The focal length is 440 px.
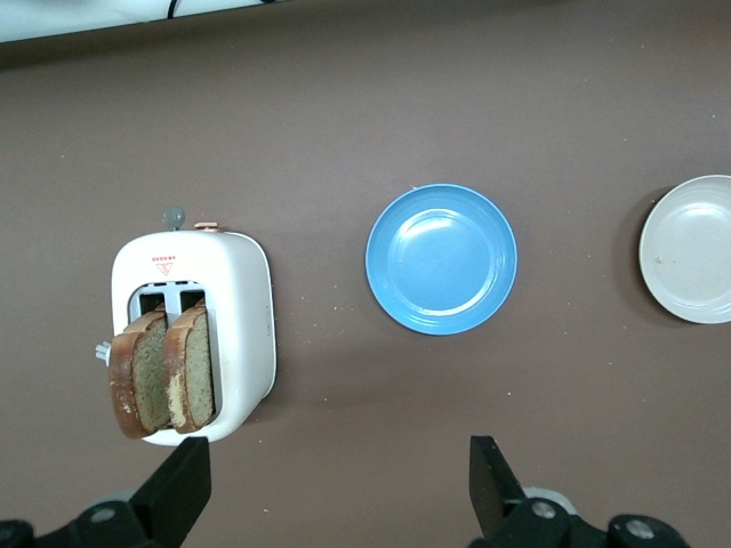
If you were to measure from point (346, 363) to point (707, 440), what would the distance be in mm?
523

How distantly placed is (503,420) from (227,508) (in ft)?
1.34

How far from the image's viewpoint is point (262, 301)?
0.54m

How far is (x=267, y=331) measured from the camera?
560 mm

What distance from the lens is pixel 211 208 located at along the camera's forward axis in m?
0.60

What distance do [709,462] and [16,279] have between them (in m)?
1.00

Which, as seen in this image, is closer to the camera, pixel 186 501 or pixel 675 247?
pixel 186 501

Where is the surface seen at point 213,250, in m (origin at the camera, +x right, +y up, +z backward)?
(-0.157, 0.029, -0.444)

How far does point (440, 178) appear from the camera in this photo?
0.60m

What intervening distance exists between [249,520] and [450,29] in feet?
2.40

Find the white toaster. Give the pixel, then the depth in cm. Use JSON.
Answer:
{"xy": [246, 330], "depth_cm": 46.6}

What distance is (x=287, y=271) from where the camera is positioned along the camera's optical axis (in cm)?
60.3

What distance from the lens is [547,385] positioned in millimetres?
616

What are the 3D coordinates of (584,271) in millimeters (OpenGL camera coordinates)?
(296, 11, -607)

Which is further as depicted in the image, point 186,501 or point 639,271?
point 639,271

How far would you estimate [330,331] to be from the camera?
60.8 cm

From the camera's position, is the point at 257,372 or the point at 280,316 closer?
the point at 257,372

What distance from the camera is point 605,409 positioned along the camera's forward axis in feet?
2.03

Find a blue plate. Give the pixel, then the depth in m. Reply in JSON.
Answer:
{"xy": [441, 259], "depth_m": 0.597}
